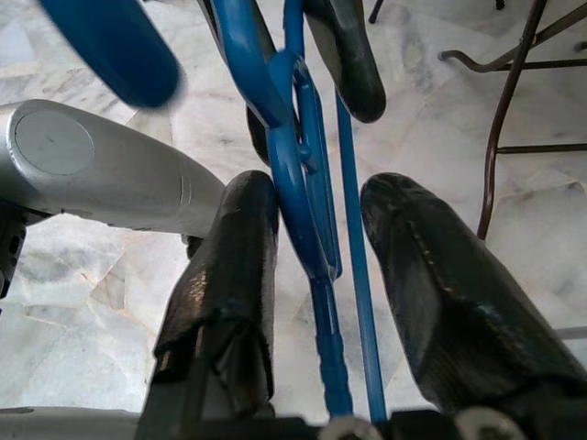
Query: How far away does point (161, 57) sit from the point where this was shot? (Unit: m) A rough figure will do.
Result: 0.09m.
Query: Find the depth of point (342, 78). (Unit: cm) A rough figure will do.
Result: 13cm.
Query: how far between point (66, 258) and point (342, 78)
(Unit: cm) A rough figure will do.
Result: 97cm.
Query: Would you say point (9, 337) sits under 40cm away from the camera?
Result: No.
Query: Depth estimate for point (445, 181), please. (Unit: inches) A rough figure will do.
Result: 35in.
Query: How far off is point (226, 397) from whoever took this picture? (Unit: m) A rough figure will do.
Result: 0.06m.
